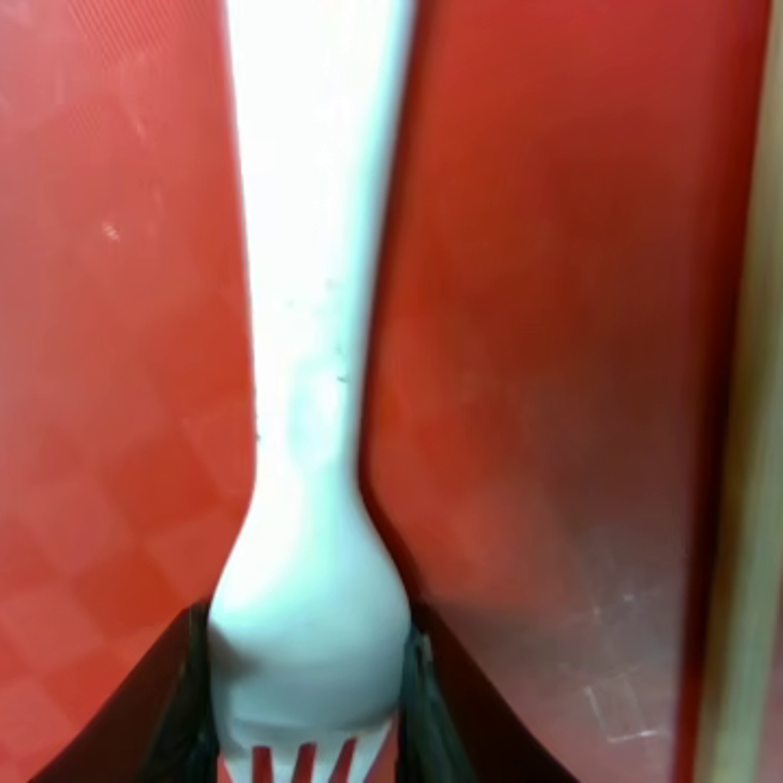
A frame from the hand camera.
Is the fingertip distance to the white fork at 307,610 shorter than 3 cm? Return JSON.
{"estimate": true}

